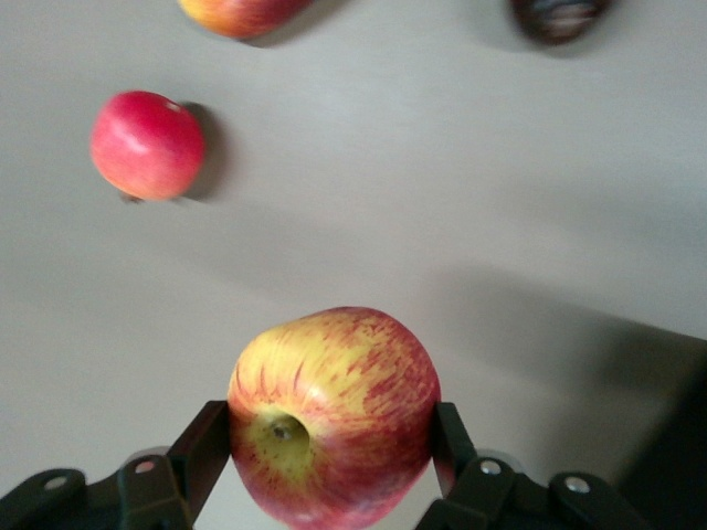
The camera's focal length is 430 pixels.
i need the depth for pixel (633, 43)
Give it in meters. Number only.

0.251

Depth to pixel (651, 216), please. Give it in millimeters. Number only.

272

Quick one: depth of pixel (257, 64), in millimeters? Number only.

323

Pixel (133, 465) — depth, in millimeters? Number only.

109

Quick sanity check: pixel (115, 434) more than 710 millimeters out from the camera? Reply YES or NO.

NO.

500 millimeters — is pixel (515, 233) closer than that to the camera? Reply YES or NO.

YES.

